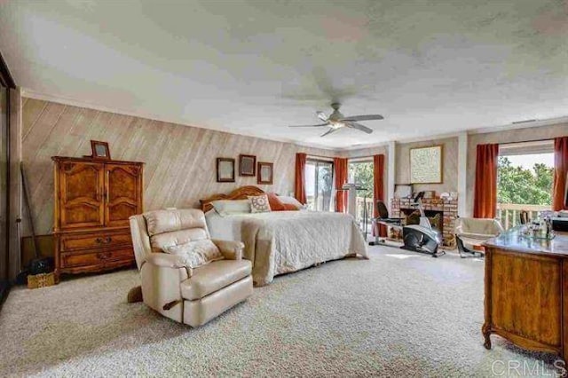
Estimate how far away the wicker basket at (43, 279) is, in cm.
340.8
